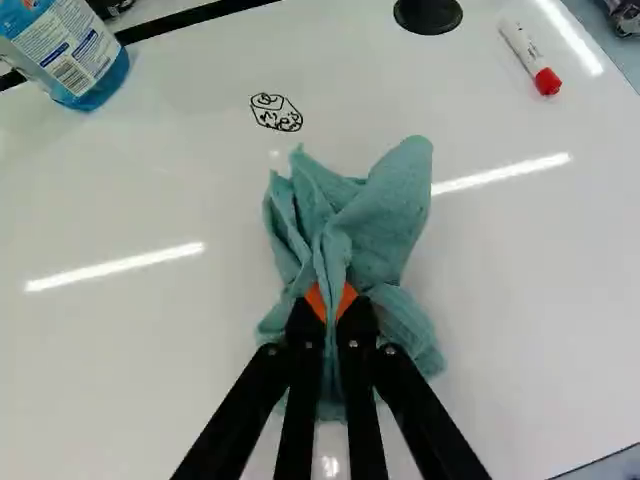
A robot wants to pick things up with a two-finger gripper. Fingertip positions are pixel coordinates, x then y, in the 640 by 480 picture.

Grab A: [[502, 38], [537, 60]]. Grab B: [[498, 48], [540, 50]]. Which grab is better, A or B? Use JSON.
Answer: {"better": "B", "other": "too_narrow"}

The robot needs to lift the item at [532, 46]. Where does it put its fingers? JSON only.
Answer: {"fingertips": [[505, 60], [542, 51]]}

